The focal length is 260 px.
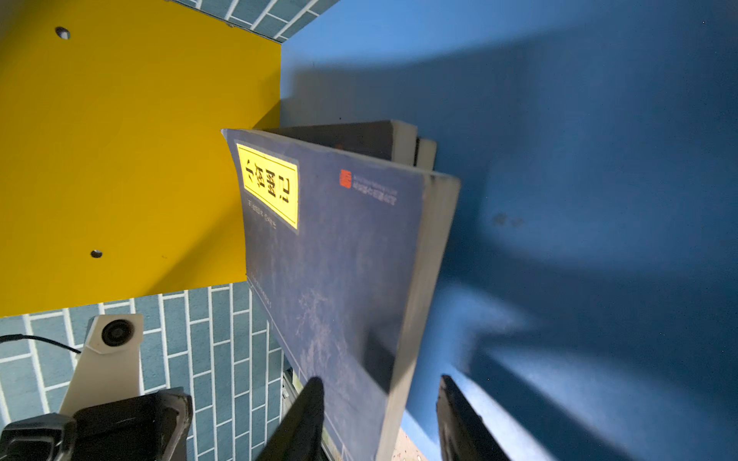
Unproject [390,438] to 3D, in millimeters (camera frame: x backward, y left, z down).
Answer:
(-99, -7, 71)

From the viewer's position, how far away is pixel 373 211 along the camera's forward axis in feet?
0.270

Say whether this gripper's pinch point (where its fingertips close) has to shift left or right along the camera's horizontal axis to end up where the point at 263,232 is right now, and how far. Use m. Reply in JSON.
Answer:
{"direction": "left", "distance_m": 0.079}

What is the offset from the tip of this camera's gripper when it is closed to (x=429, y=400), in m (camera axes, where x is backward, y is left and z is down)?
(-0.019, -0.025, 0.016)

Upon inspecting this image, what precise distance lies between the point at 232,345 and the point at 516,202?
2.280ft

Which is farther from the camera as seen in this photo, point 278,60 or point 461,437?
point 278,60

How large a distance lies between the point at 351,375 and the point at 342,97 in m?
0.139

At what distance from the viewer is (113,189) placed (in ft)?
0.596

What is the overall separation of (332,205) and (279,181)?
0.059 metres

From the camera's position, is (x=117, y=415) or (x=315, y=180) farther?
(x=117, y=415)

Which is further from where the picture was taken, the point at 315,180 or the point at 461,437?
the point at 315,180

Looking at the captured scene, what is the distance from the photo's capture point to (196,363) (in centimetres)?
57.1

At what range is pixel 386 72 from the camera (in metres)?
0.122

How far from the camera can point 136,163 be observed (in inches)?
7.30

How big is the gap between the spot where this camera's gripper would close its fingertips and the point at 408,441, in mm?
57

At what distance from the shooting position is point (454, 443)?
73 millimetres

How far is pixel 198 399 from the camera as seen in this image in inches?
23.32

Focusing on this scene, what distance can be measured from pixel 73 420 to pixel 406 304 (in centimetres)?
25.0

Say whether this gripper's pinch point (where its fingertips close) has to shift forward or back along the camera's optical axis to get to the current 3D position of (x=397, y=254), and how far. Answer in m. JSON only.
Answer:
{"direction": "back", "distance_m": 0.019}

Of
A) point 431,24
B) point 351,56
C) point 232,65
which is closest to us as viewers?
point 431,24

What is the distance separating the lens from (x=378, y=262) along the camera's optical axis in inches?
3.29

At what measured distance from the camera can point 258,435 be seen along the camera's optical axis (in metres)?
0.711

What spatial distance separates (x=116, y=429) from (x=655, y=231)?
1.012ft

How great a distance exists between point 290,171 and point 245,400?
73.5 cm

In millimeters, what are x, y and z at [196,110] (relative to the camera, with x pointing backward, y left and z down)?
(-198, 134, -91)

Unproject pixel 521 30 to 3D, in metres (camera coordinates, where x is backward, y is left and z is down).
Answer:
(-0.077, -0.044, -0.057)

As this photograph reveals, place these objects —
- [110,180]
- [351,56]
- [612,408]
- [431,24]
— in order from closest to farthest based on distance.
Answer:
[612,408] → [431,24] → [351,56] → [110,180]
